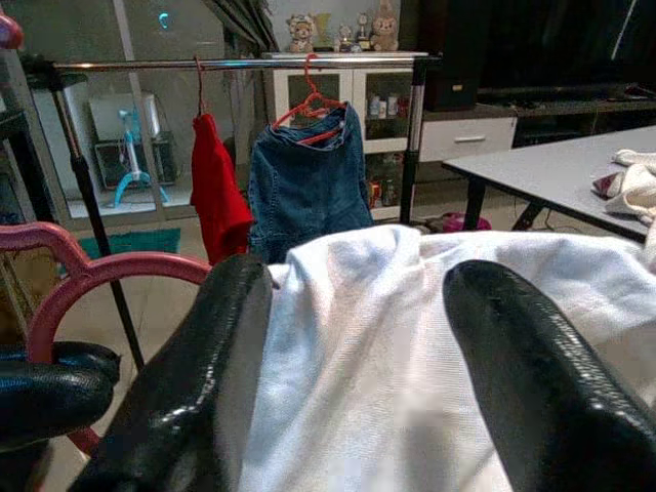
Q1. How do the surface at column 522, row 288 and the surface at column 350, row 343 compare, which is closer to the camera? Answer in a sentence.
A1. Comparing how far the surface at column 522, row 288 and the surface at column 350, row 343 are from the camera, the nearer is the surface at column 522, row 288.

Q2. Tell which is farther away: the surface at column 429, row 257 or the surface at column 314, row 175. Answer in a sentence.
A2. Given the surface at column 429, row 257 and the surface at column 314, row 175, the farther one from the lens is the surface at column 314, row 175.

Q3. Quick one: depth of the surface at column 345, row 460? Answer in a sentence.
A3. The surface at column 345, row 460 sits 11.3 cm from the camera.

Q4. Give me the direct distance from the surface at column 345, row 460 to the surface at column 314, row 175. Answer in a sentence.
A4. The surface at column 314, row 175 lies at a distance from the surface at column 345, row 460 of about 76.3 cm.

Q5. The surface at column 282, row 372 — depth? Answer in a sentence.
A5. The depth of the surface at column 282, row 372 is 11.4 cm.

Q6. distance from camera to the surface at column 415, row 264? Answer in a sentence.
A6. Relative to the camera, the surface at column 415, row 264 sits at a depth of 12.8 cm.

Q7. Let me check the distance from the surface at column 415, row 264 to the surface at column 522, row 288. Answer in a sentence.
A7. The surface at column 415, row 264 and the surface at column 522, row 288 sit about 4.9 cm from each other.

